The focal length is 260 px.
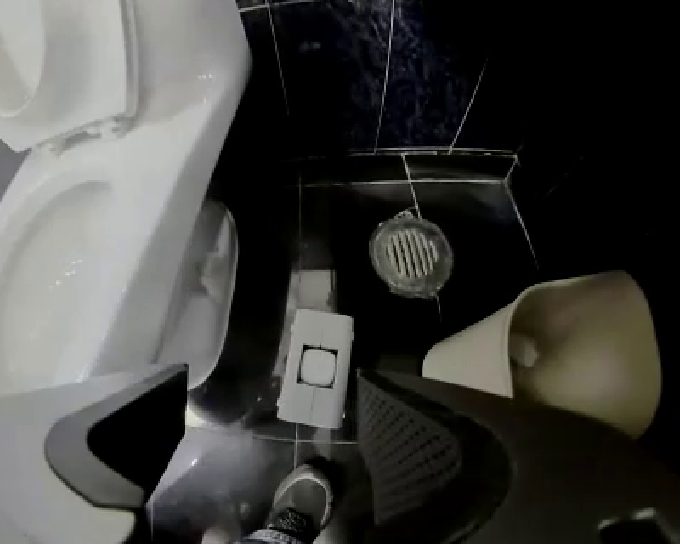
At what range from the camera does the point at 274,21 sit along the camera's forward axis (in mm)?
337

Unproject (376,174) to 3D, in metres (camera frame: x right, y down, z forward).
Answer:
(0.109, -0.268, 0.696)

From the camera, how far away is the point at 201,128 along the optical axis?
0.761 ft

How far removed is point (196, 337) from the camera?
0.457 meters

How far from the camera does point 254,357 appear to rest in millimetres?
519

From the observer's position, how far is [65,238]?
10.89 inches

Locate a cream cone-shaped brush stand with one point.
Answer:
(560, 352)

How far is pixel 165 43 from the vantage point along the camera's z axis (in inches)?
6.81

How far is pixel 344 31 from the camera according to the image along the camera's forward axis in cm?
37.9

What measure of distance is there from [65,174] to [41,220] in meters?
0.103

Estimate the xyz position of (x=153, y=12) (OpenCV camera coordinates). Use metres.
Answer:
(-0.172, -0.264, 0.136)

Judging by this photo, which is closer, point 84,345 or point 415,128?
point 84,345

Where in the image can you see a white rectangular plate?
(317, 369)

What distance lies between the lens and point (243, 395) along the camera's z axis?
0.491 metres

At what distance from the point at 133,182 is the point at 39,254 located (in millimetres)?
282

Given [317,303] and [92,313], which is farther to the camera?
[317,303]

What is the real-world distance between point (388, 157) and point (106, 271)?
73.6 centimetres

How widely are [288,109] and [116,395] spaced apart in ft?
2.124

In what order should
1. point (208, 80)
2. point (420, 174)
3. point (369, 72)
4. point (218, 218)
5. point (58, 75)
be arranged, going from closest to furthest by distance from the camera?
point (58, 75) → point (208, 80) → point (369, 72) → point (218, 218) → point (420, 174)

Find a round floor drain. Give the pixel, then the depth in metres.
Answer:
(412, 252), 0.624 metres
